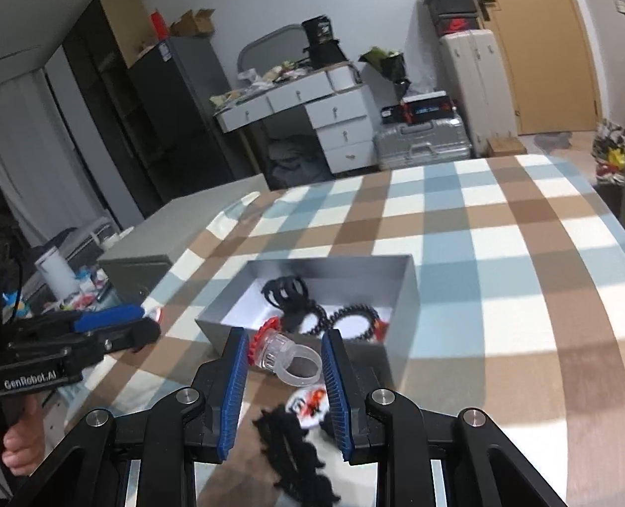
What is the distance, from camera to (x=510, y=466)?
48mm

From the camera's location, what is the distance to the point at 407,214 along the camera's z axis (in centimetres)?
43.2

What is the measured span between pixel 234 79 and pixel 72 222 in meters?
2.386

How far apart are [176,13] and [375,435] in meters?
2.946

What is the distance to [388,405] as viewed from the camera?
0.074 metres

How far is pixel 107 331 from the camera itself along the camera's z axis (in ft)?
0.496

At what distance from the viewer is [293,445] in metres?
0.185

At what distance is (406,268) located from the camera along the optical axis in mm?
231

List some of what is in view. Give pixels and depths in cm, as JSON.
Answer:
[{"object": "black choker", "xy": [297, 453], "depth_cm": 17.9}, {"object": "box", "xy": [402, 299], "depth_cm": 21.3}, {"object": "printed badge", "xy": [312, 401], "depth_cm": 22.2}]

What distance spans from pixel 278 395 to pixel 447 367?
0.469 feet

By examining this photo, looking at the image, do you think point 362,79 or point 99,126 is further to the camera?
point 99,126

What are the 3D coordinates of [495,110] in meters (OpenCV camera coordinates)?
(0.971, -0.742, 1.269)

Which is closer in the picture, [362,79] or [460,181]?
[460,181]

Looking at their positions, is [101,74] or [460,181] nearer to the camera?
[460,181]

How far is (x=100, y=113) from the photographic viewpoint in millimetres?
2135

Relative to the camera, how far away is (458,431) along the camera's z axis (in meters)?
0.066

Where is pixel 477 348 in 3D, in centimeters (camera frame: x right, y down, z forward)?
(13.5, 7.5, 21.4)

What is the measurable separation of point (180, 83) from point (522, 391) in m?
2.247
